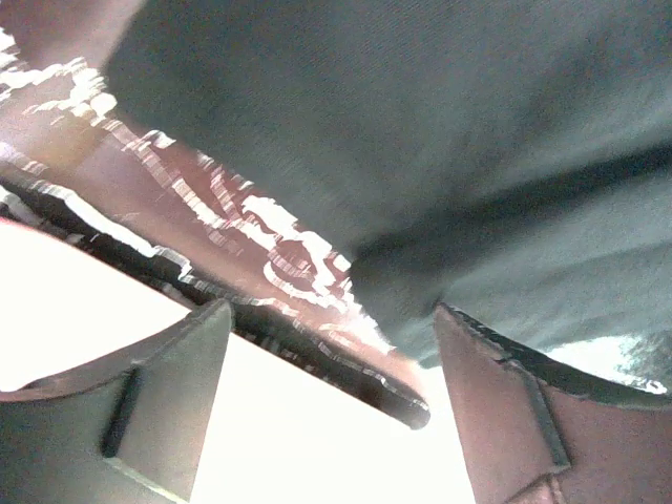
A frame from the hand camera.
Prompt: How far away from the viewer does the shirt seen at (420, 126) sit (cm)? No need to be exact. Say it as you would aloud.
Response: twelve centimetres

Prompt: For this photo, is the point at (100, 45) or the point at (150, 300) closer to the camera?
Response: the point at (100, 45)

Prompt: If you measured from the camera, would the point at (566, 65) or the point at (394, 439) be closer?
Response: the point at (566, 65)

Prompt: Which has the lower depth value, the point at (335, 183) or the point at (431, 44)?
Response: the point at (431, 44)

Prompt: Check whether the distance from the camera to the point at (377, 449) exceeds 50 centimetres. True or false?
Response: false

